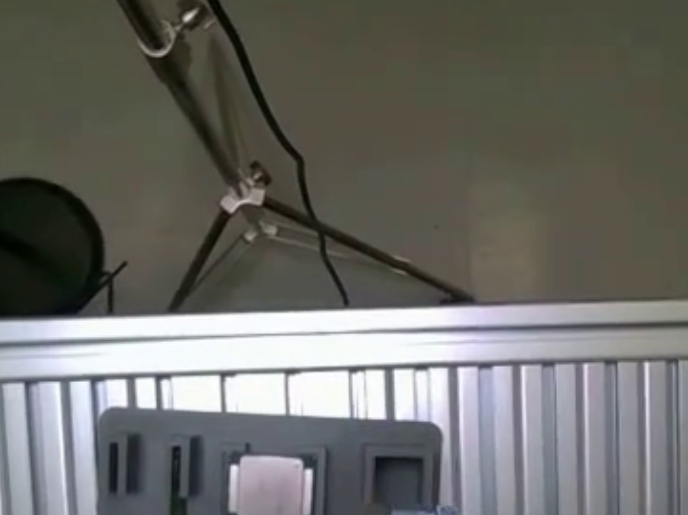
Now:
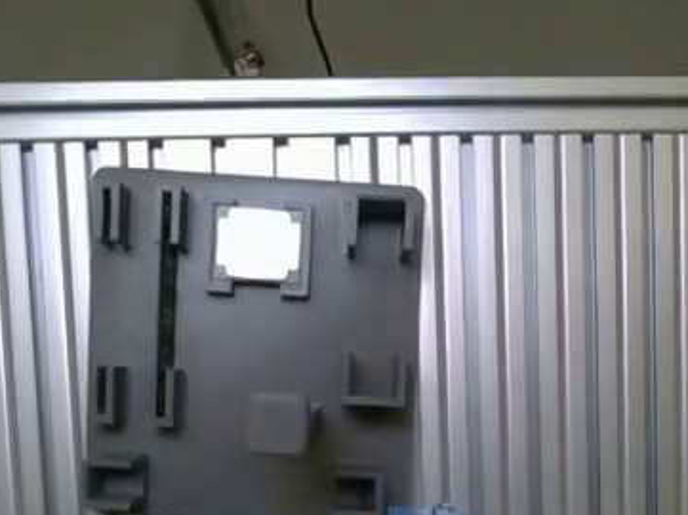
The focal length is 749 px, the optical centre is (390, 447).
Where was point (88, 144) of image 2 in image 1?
[94, 380]
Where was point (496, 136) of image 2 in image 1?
[516, 366]
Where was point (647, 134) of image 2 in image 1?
[671, 360]
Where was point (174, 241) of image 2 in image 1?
[184, 489]
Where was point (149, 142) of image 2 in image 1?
[157, 377]
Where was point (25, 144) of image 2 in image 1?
[30, 382]
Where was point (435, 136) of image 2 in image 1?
[453, 367]
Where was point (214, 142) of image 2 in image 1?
[224, 375]
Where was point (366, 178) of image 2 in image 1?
[382, 414]
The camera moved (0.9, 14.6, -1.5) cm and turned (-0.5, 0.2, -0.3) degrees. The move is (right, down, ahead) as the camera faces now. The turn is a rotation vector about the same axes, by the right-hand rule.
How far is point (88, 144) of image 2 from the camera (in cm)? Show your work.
In image 1: (94, 380)
Lens distortion: small
Without the rotation = (94, 380) rotated by (0.5, -0.2, 0.3) degrees = (91, 372)
Disparity in y = 372 − 144 = 228 px
Pixels from centre = 372 − 447 = -75 px
Depth = (focal length × move down − pixels from centre × move ahead) ÷ disparity = (749 × 14.6 − (-75) × (-1.5)) ÷ 228 = (10935.4 − 112.5) ÷ 228 = 10822.9 ÷ 228 = 47.5 cm
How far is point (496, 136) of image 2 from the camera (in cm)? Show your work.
In image 1: (516, 366)
Lens distortion: small
Without the rotation = (516, 366) rotated by (0.5, -0.2, 0.3) degrees = (514, 360)
Disparity in y = 360 − 136 = 224 px
Pixels from centre = 360 − 447 = -87 px
Depth = (focal length × move down − pixels from centre × move ahead) ÷ disparity = (749 × 14.6 − (-87) × (-1.5)) ÷ 224 = (10935.4 − 130.5) ÷ 224 = 10804.9 ÷ 224 = 48.2 cm
